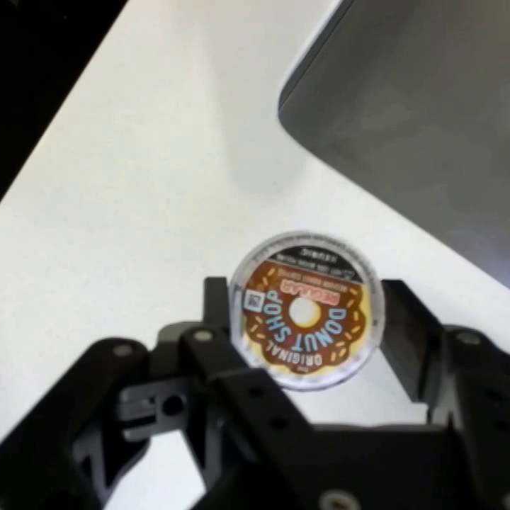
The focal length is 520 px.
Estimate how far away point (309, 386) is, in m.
0.16
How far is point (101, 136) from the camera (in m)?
0.24
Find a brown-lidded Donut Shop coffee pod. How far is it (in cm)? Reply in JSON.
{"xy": [306, 291], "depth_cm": 15.7}
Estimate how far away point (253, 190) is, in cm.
24.2
